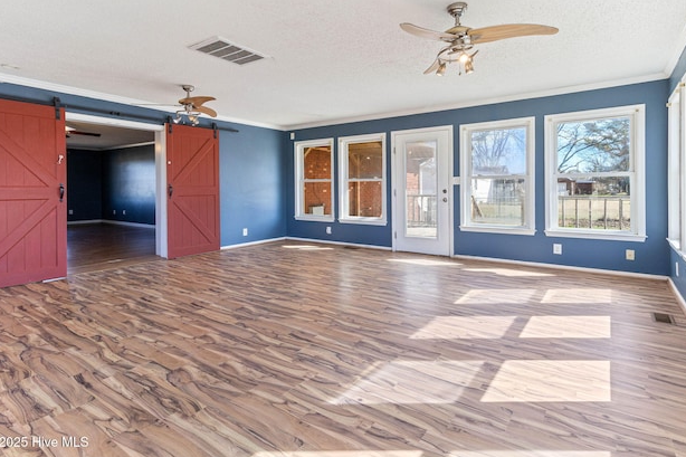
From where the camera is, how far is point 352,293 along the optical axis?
4115 millimetres

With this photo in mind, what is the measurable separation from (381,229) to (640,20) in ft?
15.2

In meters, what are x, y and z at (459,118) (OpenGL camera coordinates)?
(1.79, 1.68, -6.00)

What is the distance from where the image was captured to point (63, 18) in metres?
2.97

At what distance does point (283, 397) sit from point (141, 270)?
13.4ft

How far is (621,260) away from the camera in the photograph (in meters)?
4.81

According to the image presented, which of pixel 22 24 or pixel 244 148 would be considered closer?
pixel 22 24

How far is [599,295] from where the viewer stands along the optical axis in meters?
3.96

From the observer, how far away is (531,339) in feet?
9.34

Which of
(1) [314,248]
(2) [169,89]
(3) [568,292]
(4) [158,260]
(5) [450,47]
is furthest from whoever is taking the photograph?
(1) [314,248]

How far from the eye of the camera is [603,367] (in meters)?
2.38

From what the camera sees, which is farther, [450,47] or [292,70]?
[292,70]

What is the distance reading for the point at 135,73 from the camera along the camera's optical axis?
4347 millimetres

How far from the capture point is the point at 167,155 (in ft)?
20.1

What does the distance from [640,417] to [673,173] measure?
140 inches

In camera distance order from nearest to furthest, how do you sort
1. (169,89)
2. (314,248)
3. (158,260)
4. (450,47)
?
(450,47), (169,89), (158,260), (314,248)

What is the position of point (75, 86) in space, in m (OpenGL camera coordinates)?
(-3.35, 1.78, -4.92)

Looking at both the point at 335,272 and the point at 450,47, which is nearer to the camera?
the point at 450,47

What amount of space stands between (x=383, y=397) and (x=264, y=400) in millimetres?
619

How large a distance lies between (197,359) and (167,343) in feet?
1.32

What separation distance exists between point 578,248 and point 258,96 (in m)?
4.73

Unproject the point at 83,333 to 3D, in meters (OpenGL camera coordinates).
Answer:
(-1.96, -0.79, -2.99)

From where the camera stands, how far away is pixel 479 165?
5935 millimetres
